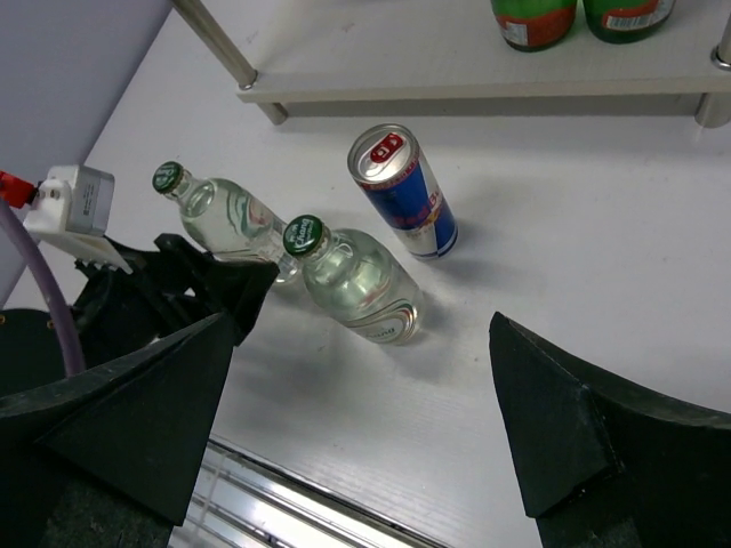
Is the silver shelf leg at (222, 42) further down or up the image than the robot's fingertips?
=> up
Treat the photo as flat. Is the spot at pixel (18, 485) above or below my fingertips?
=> below
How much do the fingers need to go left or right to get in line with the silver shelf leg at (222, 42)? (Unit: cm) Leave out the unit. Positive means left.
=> +15.9
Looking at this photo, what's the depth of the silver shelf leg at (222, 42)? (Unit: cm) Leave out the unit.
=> 46.9
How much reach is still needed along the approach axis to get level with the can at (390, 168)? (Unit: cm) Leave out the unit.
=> 16.9
